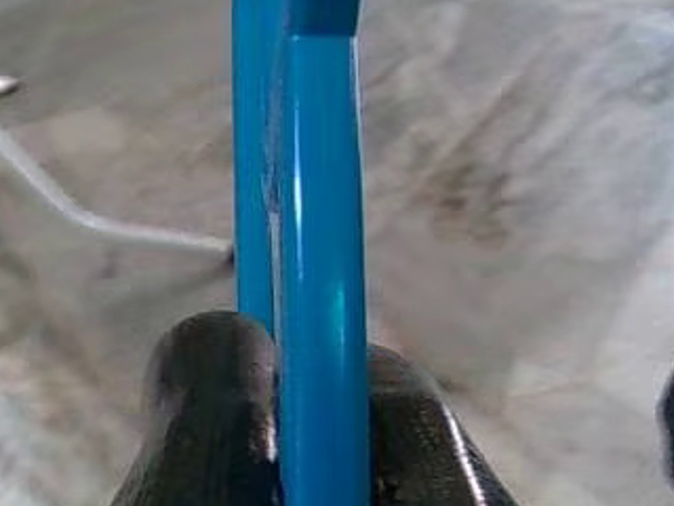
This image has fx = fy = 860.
(1) which one closer to camera, the point at [517, 334] or the point at [474, 464]?
Solution: The point at [474, 464]
(2) Is the point at [38, 281] farther from the camera than the point at [306, 342]? Answer yes or no.
Solution: Yes
(3) Length of the straight line joining the point at [514, 363] and the point at [38, 281]?
Solution: 58.4 centimeters
(4) From where this photo was taken, how far away is the point at [129, 321]?
Solution: 100.2 centimeters
(5) What is the depth value of the point at [87, 298]?
Solution: 102.5 centimeters
(6) What's the distance from my viewpoint to the point at [514, 363]?
Solution: 101.1 centimeters
(7) what's the real distance the point at [306, 342] to the point at [129, 321]
Solution: 97.3 centimeters
